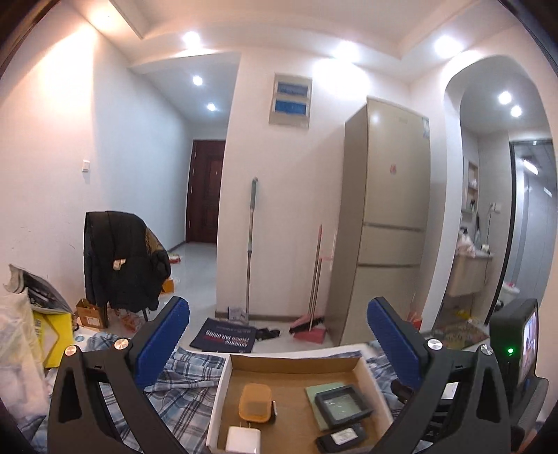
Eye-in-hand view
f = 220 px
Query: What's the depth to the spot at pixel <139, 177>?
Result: 7.3 ft
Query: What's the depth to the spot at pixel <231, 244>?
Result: 5.4 ft
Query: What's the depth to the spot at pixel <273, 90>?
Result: 4.9 ft
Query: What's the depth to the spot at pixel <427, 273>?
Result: 4.7 ft
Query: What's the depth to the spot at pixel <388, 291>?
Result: 4.2 ft
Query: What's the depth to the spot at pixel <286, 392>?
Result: 0.9 ft
